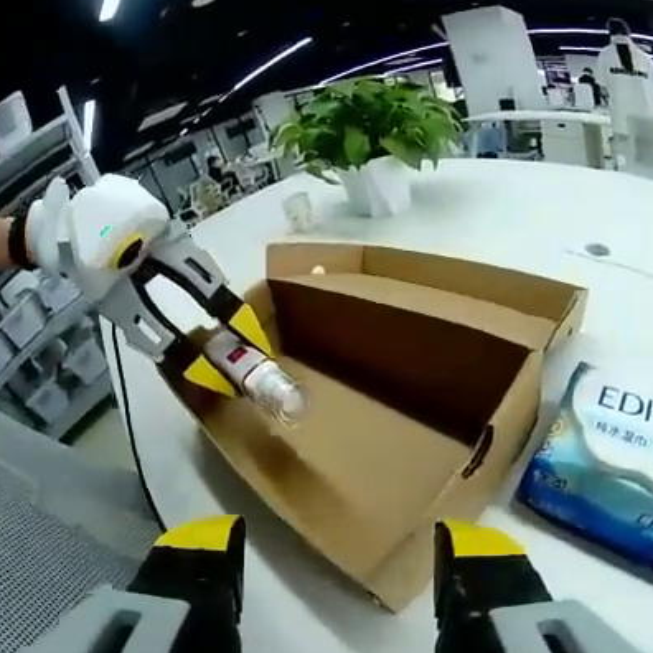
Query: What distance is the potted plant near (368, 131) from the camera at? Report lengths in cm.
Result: 54.9 cm
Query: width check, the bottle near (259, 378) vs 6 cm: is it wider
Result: no
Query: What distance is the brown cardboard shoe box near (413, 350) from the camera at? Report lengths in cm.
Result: 25.6 cm
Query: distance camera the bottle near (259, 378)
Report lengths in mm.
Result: 222 mm
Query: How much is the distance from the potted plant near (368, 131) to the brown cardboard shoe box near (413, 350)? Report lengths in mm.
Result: 513 mm
